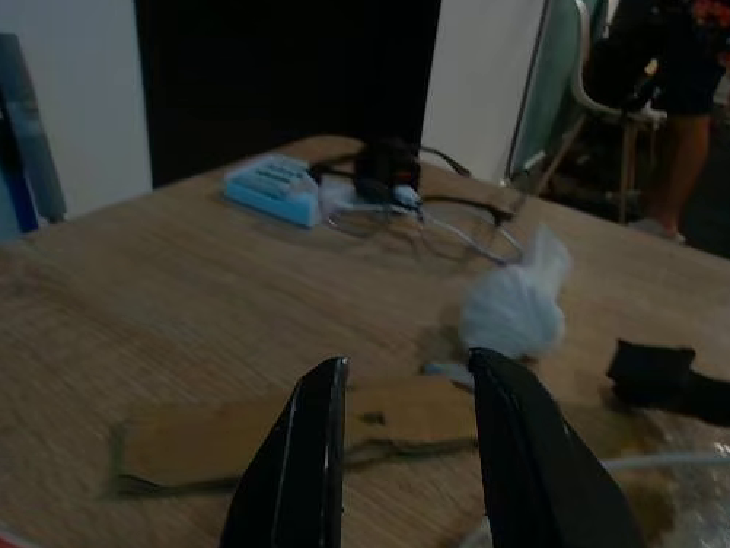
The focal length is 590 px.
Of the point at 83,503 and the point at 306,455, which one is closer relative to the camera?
the point at 306,455

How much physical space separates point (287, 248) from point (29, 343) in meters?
0.161

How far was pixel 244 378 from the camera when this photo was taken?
10.87 inches

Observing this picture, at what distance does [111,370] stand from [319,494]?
22.8 cm

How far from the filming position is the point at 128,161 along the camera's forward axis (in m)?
0.805

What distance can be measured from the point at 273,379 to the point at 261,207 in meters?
0.188

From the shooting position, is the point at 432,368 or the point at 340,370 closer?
the point at 340,370

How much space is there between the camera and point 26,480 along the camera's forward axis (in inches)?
8.53

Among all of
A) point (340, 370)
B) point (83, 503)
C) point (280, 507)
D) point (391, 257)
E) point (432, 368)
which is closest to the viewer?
point (280, 507)

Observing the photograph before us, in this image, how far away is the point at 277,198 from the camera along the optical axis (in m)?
0.426

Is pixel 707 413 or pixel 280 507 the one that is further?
pixel 707 413

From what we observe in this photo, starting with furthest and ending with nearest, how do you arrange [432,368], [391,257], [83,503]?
[391,257], [432,368], [83,503]

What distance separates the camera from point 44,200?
662mm

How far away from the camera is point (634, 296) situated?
378 millimetres

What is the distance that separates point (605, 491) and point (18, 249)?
37.4 centimetres

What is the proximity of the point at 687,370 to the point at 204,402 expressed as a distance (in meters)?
0.207

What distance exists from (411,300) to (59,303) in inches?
7.54

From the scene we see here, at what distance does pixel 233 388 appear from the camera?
270mm

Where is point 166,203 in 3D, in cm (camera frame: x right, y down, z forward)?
(-14.4, -5.1, 43.3)

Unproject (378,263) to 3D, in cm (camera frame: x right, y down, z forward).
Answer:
(0.8, -0.7, 38.0)

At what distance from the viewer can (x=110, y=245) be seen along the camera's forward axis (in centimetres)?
37.4

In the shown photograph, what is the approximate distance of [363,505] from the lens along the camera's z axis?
0.221m

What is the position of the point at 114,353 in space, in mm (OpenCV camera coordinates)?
(-119, 38, 283)
